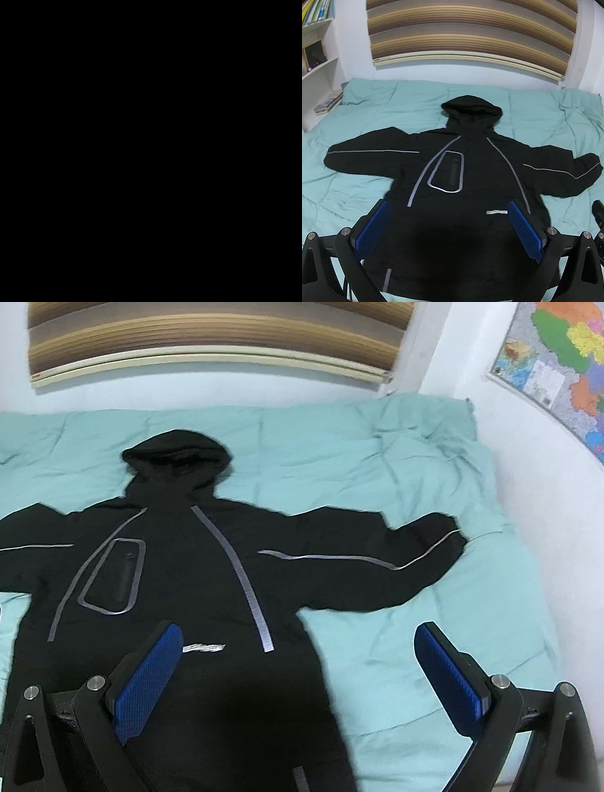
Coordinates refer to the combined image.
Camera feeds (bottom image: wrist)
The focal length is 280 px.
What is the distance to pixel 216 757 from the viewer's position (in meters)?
0.279

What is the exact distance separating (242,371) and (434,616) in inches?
36.64

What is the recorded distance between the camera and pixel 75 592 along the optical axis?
1.210 feet

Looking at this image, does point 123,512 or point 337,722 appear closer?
point 337,722

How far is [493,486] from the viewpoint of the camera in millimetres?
623

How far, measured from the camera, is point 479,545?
21.29 inches

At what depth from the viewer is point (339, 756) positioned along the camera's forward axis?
0.316 metres

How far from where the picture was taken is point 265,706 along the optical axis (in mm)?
351

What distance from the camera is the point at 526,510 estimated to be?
656mm

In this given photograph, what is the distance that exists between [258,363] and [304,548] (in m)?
0.671

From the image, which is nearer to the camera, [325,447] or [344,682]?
[344,682]

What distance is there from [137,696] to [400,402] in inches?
40.42

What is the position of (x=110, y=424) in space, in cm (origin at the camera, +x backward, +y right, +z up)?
(-68.4, -63.6, 40.5)

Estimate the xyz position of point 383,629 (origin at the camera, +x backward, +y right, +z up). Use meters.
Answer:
(-0.495, 0.155, -0.159)

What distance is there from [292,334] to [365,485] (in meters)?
0.583

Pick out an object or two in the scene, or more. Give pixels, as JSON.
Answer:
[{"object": "map", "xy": [594, 378]}]

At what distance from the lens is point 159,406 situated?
794 mm

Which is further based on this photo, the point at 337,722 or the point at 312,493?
the point at 312,493
